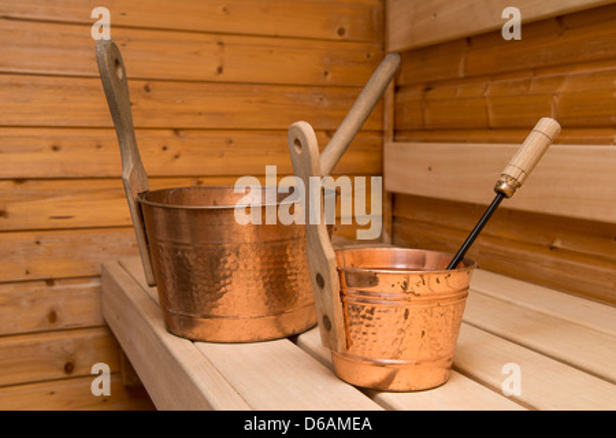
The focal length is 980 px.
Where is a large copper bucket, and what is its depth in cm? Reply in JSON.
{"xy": [208, 245], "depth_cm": 126.8}
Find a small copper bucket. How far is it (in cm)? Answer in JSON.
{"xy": [382, 300], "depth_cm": 107.7}
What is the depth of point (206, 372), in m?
1.203
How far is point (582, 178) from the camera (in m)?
1.542
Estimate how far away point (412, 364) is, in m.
1.102
